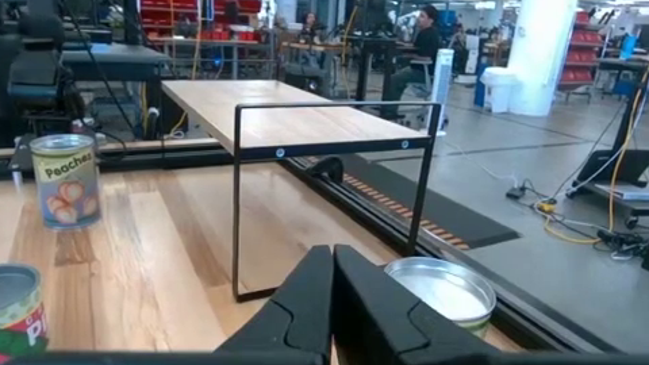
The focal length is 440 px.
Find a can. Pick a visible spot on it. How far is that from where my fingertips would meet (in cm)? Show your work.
Where the fingertips would meet: at (331, 268), depth ~ 10.9 cm
Can: at (64, 156), depth ~ 47.8 cm
Ahead = object depth - fingertip depth = 47.8 - 10.9 = 36.9 cm
Right of the fingertips ~ -25.6 cm
Down from the fingertips ~ -5.9 cm
Distance = sqrt(ahead**2 + right**2 + down**2) = sqrt(36.9**2 + (-25.6)**2 + (-5.9)**2) = 45.3 cm
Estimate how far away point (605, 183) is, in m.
2.979
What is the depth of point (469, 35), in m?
4.546
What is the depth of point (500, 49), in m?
4.378
